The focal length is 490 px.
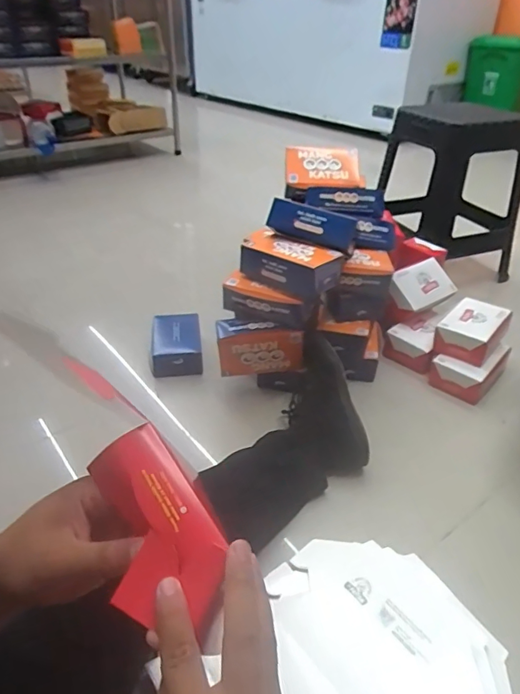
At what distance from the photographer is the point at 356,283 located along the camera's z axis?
1029 mm

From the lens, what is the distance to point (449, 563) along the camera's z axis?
75.7 centimetres

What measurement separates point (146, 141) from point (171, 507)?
2300mm

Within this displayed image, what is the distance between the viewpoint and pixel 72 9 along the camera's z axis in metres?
1.831

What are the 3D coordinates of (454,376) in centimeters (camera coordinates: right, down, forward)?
(42.4, 6.5, 106.2)

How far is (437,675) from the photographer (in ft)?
1.960

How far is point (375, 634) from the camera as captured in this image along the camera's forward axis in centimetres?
63.9

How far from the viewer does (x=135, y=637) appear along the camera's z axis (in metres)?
0.511

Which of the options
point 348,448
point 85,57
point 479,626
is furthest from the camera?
point 85,57

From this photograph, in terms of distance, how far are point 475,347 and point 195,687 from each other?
0.929 meters

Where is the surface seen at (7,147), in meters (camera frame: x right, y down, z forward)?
(-1.006, -0.796, 1.946)

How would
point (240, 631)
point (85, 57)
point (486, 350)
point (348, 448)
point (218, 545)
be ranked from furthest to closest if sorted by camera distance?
point (85, 57) → point (486, 350) → point (348, 448) → point (218, 545) → point (240, 631)

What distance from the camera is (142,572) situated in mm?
306

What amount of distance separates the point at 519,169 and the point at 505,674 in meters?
1.245

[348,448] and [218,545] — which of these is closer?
[218,545]

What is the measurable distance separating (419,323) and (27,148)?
1646 mm

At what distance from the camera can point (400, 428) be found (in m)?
0.993

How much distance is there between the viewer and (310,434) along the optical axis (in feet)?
2.871

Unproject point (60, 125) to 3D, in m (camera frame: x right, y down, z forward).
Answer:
(-0.807, -0.893, 1.974)

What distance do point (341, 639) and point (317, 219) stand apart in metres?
0.697

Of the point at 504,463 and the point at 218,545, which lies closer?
the point at 218,545

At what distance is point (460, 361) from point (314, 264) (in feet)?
1.341

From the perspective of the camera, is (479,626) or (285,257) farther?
(285,257)
